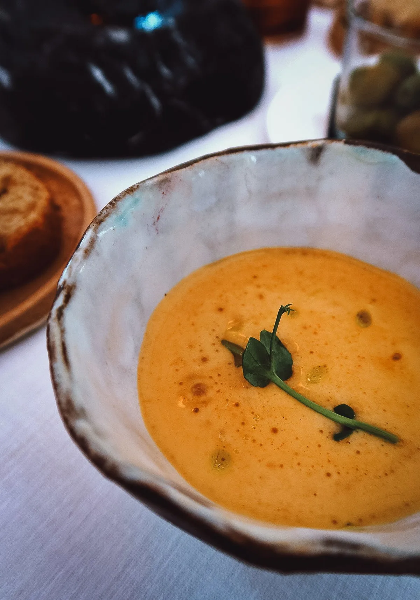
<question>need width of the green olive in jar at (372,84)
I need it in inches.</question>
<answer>0.9 inches</answer>
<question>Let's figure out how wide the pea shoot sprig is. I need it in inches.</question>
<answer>0.8 inches</answer>
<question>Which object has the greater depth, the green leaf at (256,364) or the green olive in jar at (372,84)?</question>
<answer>The green olive in jar</answer>
